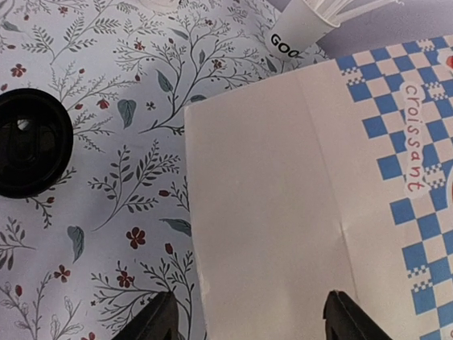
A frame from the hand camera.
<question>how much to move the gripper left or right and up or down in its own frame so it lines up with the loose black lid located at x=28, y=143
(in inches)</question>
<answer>Left by 7.1 in and up by 1.2 in</answer>
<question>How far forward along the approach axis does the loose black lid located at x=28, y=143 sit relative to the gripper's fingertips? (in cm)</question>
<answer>10.0 cm</answer>
